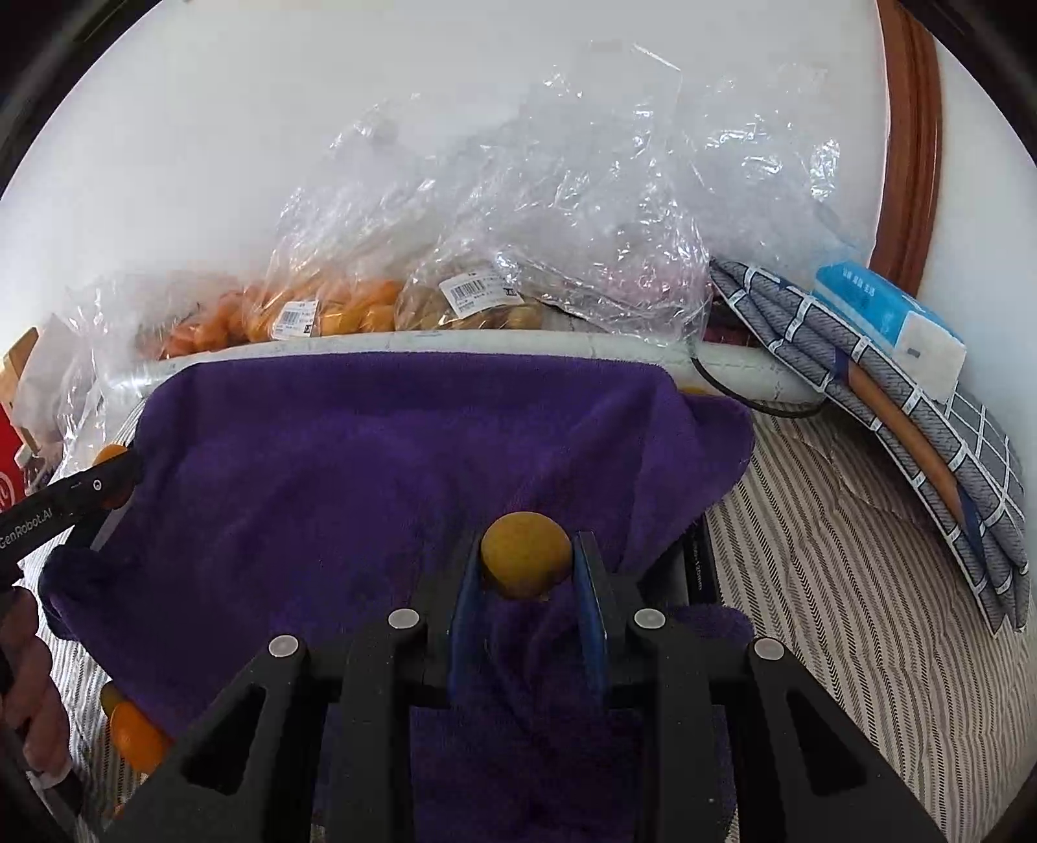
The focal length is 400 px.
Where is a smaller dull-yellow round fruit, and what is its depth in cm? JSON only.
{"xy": [527, 554], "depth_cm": 10.5}
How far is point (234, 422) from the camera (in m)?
0.213
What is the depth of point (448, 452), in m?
0.189
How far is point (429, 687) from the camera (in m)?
0.061
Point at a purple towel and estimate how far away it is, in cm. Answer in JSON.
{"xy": [297, 496], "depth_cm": 17.6}
